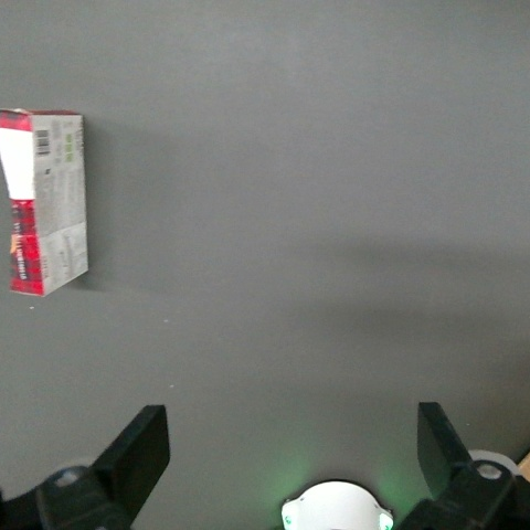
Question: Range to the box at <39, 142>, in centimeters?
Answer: around 47.4 centimeters

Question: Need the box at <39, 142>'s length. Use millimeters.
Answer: around 213 millimeters

